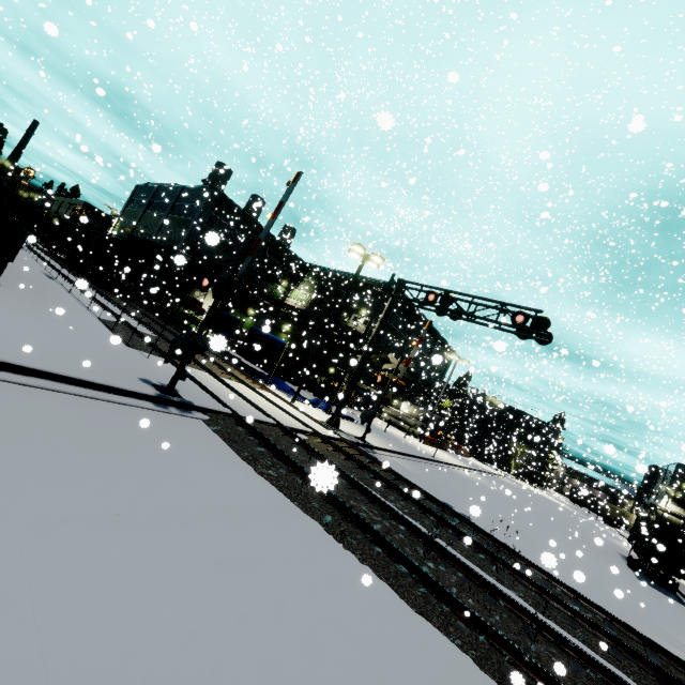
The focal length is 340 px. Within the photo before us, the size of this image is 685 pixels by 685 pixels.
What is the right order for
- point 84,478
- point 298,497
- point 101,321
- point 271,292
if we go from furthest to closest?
point 271,292, point 101,321, point 298,497, point 84,478

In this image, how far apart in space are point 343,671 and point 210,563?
6.55 ft

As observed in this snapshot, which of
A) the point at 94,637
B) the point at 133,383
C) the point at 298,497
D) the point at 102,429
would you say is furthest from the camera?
the point at 133,383

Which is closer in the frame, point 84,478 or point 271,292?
point 84,478

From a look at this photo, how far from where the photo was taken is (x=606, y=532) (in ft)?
143

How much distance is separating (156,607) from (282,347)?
1977 cm

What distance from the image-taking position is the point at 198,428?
911 cm

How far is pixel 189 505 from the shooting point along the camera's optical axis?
549cm

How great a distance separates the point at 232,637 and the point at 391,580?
3534 mm

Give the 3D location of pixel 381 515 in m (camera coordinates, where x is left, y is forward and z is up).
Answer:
(-1.03, 9.06, -4.57)

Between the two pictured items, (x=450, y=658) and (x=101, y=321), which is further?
(x=101, y=321)

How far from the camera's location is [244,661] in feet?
11.0

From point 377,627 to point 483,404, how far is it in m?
72.9

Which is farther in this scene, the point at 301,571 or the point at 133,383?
the point at 133,383

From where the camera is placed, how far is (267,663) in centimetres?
347

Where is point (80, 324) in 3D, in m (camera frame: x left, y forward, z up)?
(10.83, 14.17, 0.73)

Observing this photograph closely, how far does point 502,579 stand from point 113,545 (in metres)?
9.29

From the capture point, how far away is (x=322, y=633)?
423 centimetres

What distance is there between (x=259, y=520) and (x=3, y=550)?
349cm

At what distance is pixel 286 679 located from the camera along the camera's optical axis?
340 cm

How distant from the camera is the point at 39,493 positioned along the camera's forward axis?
4.21m

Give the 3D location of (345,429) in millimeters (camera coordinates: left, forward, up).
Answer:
(-153, 19547, -4978)

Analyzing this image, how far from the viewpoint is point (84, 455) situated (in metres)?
5.43
